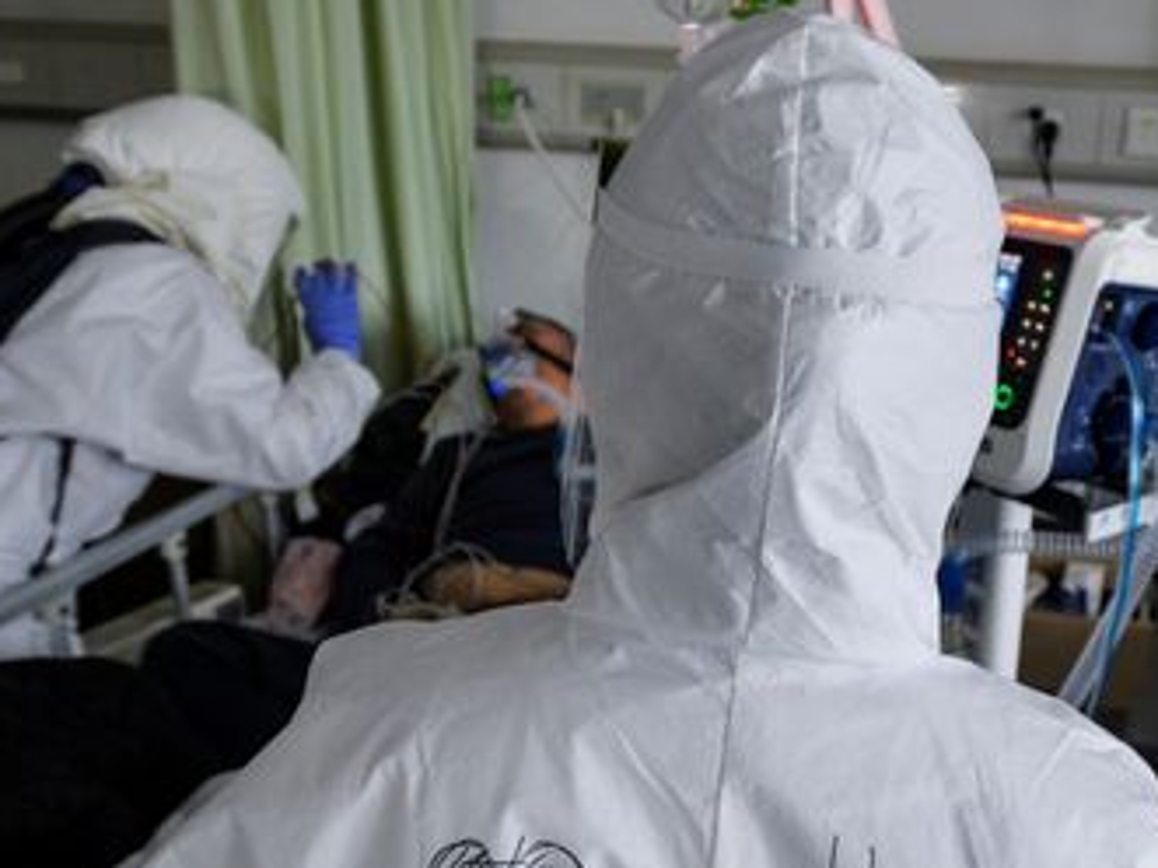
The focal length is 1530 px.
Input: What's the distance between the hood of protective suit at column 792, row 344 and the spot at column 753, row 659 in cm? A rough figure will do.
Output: 18
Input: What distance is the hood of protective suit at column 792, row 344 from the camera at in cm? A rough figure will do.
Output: 82
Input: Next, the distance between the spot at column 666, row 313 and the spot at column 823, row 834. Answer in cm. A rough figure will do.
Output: 30
